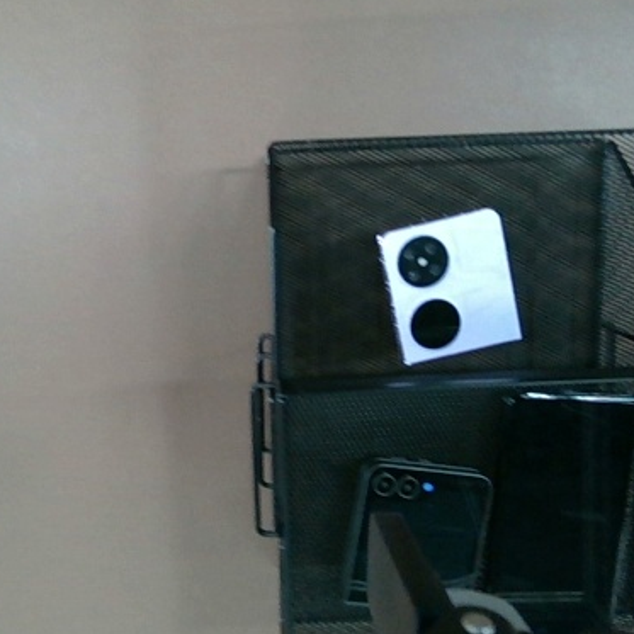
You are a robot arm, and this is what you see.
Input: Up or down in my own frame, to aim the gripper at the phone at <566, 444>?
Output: In the gripper's frame, the vertical direction toward the phone at <566, 444> is down.
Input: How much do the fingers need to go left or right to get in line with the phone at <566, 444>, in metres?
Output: Roughly 0.199 metres to the right for the phone at <566, 444>.
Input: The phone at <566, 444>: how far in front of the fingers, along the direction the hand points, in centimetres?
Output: It's 18.6 centimetres.
